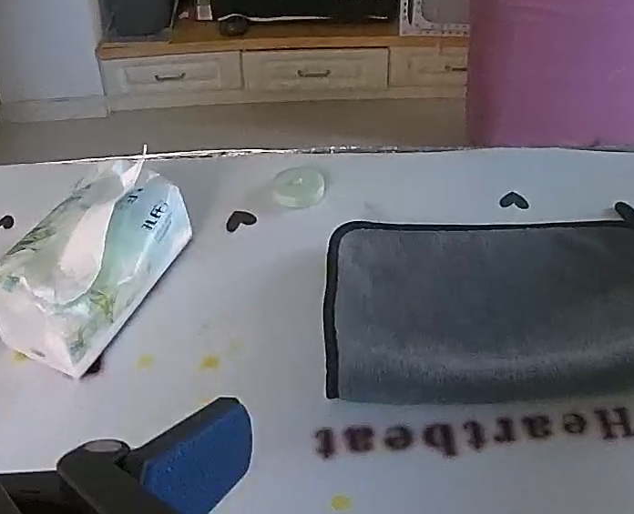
Prompt: What depth does the camera see the point at (x=277, y=213) at in centimetres? No need to be exact.
Response: approximately 62 cm

Prompt: What depth does the camera see the point at (x=140, y=69) at in centimetres? No need to be exact.
Response: approximately 215 cm

Prompt: Which of these two is further from the camera: the point at (x=488, y=445), the point at (x=140, y=218)?
Response: the point at (x=140, y=218)

Prompt: Work out how far the point at (x=589, y=392) is from the camera's viewpoint. Answer in centimetres. No need to be exact.
Response: approximately 44 cm

Prompt: What's the camera's distance to the point at (x=199, y=1) in centimetres? No need to be exact.
Response: approximately 216 cm

Prompt: Looking at this photo, what's the depth of the point at (x=460, y=33) in centimetres? No need to be exact.
Response: approximately 205 cm

